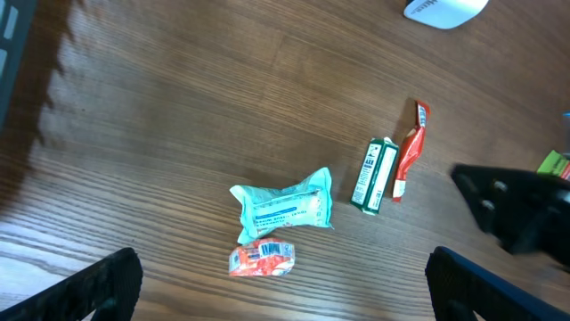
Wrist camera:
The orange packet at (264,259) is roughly 4.0 cm across.
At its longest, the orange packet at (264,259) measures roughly 7.4 cm.
